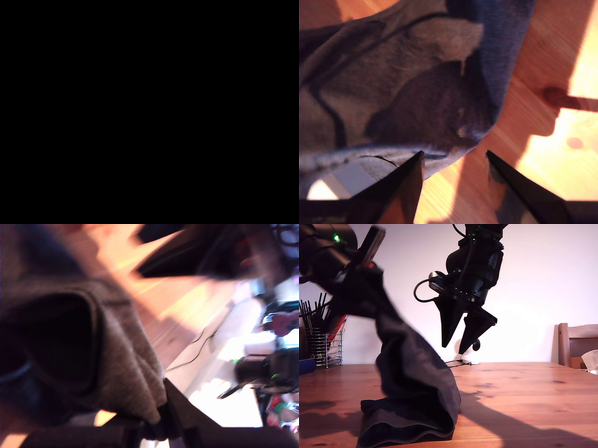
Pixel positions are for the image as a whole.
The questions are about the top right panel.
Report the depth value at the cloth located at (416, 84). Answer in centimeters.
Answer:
22.7 centimeters
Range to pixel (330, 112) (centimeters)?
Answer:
26.3 centimeters
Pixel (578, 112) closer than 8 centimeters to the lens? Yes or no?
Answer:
no
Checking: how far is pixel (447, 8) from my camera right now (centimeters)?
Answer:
20.0 centimeters
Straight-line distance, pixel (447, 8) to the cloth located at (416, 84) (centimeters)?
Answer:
8.0 centimeters
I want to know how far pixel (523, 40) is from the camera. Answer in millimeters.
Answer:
189 millimeters
